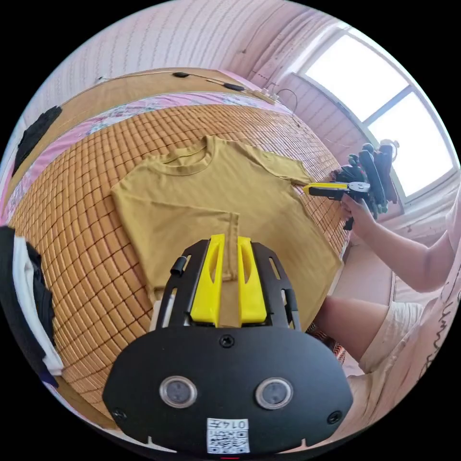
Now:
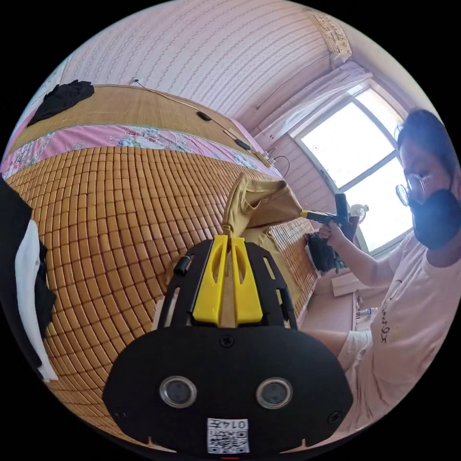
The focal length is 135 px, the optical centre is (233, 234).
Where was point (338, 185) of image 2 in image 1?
[360, 118]
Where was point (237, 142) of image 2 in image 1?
[226, 86]
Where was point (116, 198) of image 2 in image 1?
[84, 182]
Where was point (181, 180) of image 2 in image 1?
[150, 136]
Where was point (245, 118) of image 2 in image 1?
[234, 65]
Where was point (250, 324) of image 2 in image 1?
on the gripper
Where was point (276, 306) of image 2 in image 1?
on the gripper
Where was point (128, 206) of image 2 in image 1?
[93, 183]
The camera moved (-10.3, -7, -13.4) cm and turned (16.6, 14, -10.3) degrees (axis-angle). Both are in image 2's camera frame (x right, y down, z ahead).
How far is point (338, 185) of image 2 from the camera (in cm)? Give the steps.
Match in image 1: (360, 118)
Lens distortion: too large to triangulate
Depth by eye ≈ 167.7 cm
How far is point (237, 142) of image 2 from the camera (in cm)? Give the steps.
Match in image 1: (226, 86)
Lens distortion: too large to triangulate
Depth by eye ≈ 108.8 cm
